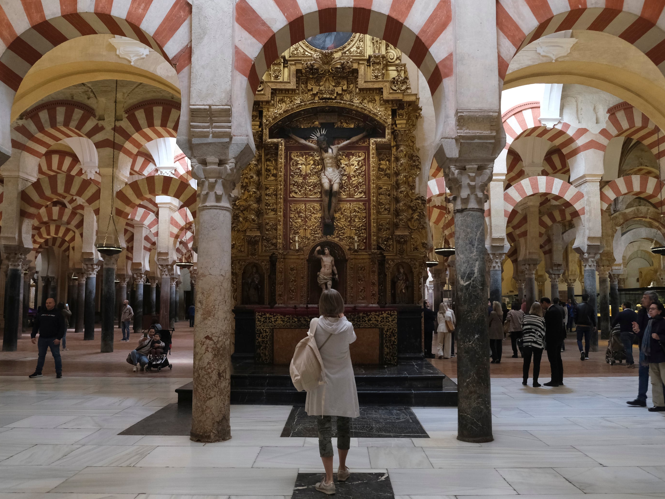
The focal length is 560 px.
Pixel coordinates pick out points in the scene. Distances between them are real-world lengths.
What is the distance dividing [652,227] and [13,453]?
2026cm

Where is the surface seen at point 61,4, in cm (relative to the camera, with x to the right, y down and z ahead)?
(-236, -214, 486)

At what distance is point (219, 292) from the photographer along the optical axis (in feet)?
14.7

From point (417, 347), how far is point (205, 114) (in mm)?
5190

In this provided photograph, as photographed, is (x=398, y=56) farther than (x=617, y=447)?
Yes

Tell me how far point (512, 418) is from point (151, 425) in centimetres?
335

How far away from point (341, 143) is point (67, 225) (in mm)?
12548

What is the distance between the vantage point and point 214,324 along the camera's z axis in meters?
4.46

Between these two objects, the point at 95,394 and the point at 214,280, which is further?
the point at 95,394

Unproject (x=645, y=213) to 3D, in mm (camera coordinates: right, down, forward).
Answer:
(9282, -1051, 16545)

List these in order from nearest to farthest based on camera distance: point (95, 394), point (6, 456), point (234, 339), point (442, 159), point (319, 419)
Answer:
point (319, 419) → point (6, 456) → point (442, 159) → point (95, 394) → point (234, 339)

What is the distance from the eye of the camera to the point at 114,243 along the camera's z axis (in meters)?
11.3

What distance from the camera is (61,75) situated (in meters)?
8.49

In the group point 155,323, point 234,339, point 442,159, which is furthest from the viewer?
point 155,323

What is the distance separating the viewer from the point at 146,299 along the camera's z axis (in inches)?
1087

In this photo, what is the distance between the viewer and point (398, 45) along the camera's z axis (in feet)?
17.2

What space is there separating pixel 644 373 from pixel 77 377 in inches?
285

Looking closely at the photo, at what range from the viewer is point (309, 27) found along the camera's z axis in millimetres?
5040

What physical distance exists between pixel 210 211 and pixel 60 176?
9560mm

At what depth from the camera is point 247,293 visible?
8723 millimetres

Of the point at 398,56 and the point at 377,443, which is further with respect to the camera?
the point at 398,56

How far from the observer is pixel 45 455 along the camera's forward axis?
403 centimetres

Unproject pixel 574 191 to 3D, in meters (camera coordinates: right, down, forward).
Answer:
(5.33, -1.29, 12.31)
